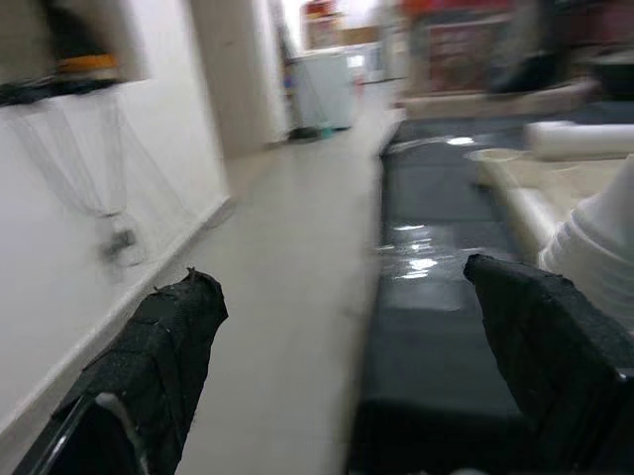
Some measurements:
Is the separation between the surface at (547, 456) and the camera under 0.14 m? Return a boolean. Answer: true
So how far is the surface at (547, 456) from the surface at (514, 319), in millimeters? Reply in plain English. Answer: The distance from the surface at (547, 456) to the surface at (514, 319) is 25 mm.
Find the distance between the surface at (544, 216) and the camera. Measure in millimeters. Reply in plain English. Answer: The z-distance from the camera to the surface at (544, 216) is 369 mm.
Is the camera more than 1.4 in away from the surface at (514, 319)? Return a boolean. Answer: true
